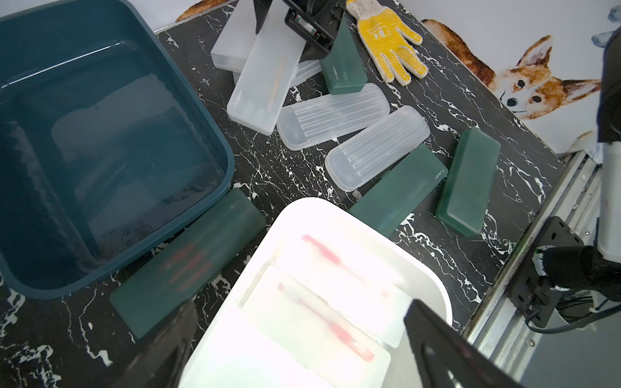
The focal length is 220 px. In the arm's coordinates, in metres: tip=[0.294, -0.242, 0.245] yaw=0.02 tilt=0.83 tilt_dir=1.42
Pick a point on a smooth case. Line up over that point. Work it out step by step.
Smooth case: at (265, 77)
Going straight down, the gripper lands at: (276, 285)
Error right in the image ≈ -0.028 m
Error up in the image ≈ 0.257 m
Image right, in the arm's axes = (cos(yaw), sin(yaw)) = (cos(0.02), sin(0.02)) = (1.000, 0.020)
Image up, in the arm's axes = (-sin(yaw), cos(yaw)) = (-0.020, 1.000)
Move = error right × image right + error up × image up = -0.028 × (1.000, 0.020) + 0.257 × (-0.020, 1.000) = (-0.033, 0.256) m
Goal = tip + move = (0.294, -0.242) + (-0.033, 0.256) = (0.261, 0.014) m
Length of the move = √((-0.033)² + 0.256²) = 0.258 m
Lined up before moving (within 0.02 m)? 0.258 ≥ 0.02, so no
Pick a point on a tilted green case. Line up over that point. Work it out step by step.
Tilted green case: at (343, 67)
Going straight down, the gripper lands at: (276, 285)
Error right in the image ≈ 0.106 m
Error up in the image ≈ 0.340 m
Image right, in the arm's axes = (cos(yaw), sin(yaw)) = (cos(0.02), sin(0.02)) = (1.000, 0.020)
Image up, in the arm's axes = (-sin(yaw), cos(yaw)) = (-0.020, 1.000)
Move = error right × image right + error up × image up = 0.106 × (1.000, 0.020) + 0.340 × (-0.020, 1.000) = (0.099, 0.342) m
Goal = tip + move = (0.294, -0.242) + (0.099, 0.342) = (0.393, 0.100) m
Length of the move = √(0.099² + 0.342²) = 0.356 m
Lined up before moving (within 0.02 m)? 0.356 ≥ 0.02, so no
